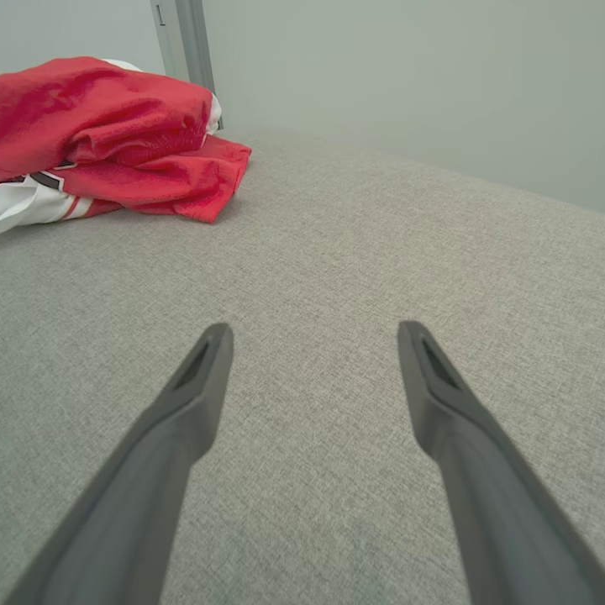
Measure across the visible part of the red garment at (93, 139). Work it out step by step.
Actual size ≈ 12.7 cm
Opposite edges: (92, 214), (96, 59)
Size in the image = sqrt((96 - 92)^2 + (214 - 59)^2) = 155 px
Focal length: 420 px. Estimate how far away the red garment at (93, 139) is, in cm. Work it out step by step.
Depth = focal length * actual size / size in the image = 420 * 12.7 / 155 = 34.4 cm
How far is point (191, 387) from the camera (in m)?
0.09
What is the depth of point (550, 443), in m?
0.18
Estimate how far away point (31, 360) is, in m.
0.25
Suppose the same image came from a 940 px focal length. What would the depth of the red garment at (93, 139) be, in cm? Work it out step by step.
Depth = focal length * actual size / size in the image = 940 * 12.7 / 155 = 77.0 cm
